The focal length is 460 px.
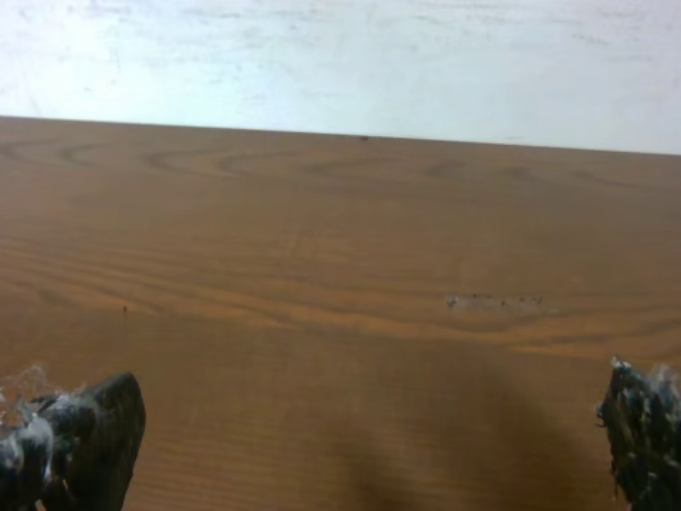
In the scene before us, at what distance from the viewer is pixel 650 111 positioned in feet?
1.692

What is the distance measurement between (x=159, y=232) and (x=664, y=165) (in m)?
0.552

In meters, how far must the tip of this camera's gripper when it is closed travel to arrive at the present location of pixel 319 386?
0.191

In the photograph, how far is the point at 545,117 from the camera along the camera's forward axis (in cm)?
53.8

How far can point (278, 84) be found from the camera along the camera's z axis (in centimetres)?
56.7

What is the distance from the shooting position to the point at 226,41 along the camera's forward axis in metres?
0.549

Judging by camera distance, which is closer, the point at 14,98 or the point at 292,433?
the point at 292,433

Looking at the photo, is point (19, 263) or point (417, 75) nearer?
point (19, 263)

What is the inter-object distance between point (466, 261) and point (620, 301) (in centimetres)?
11.7

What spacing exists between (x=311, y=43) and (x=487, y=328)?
392 millimetres

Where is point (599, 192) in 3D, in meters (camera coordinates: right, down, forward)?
(0.269, -0.066, 0.462)

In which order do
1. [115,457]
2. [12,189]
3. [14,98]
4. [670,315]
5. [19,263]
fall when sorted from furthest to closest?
[14,98], [12,189], [19,263], [670,315], [115,457]

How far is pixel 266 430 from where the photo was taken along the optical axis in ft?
0.845

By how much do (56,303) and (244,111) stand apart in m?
0.341

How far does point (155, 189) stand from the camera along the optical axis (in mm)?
486

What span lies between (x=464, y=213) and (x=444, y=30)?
0.220 m

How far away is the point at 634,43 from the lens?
0.482m

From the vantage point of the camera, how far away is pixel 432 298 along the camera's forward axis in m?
0.339

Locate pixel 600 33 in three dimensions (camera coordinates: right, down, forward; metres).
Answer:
(0.283, -0.242, 0.482)

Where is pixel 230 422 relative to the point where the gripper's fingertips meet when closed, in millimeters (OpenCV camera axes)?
(-66, 60, 168)

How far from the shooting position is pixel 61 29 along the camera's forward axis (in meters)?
0.578

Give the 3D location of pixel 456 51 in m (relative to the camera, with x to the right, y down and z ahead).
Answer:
(0.132, -0.231, 0.513)

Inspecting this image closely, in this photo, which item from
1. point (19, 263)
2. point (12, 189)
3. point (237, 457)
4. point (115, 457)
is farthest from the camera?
point (12, 189)

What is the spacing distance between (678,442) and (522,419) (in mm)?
202

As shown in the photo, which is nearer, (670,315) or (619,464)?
(619,464)

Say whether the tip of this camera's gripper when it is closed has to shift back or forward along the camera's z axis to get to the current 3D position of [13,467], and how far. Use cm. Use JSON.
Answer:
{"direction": "back", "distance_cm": 3.1}

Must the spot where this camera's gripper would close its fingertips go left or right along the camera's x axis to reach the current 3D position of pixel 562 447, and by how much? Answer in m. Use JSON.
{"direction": "right", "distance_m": 0.115}
